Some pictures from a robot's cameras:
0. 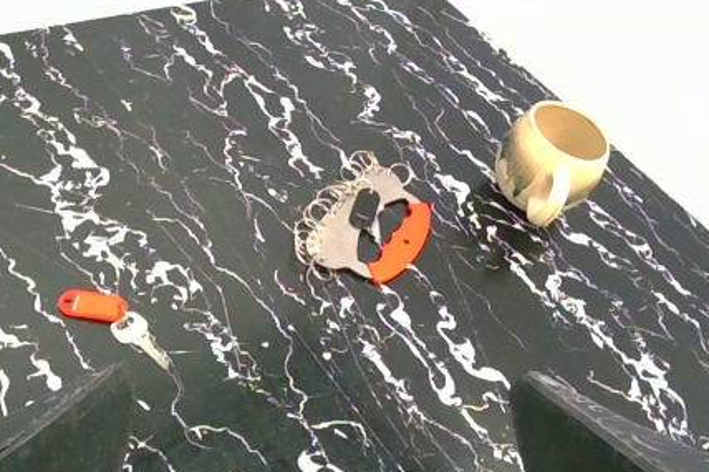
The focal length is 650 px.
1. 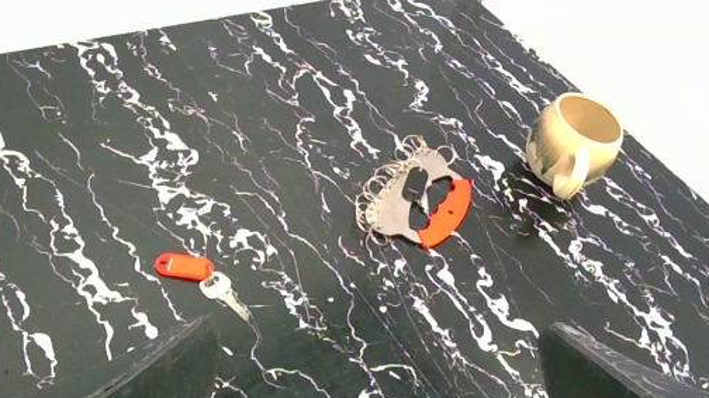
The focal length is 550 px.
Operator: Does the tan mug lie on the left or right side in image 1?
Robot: Right
